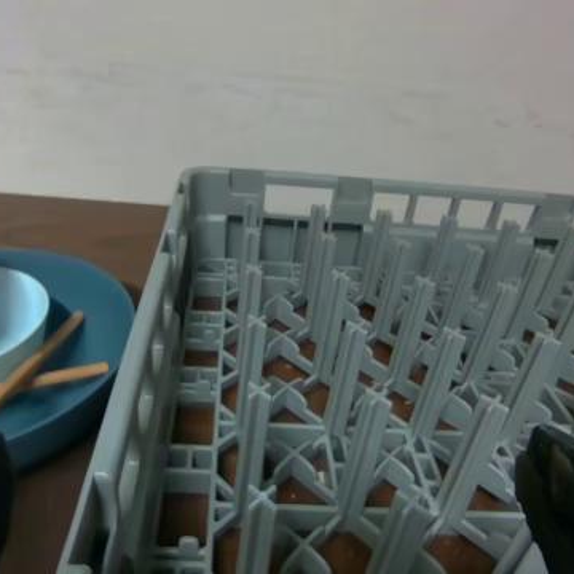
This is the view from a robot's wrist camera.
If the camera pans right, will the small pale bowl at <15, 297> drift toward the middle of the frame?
no
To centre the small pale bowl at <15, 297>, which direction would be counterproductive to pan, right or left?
right
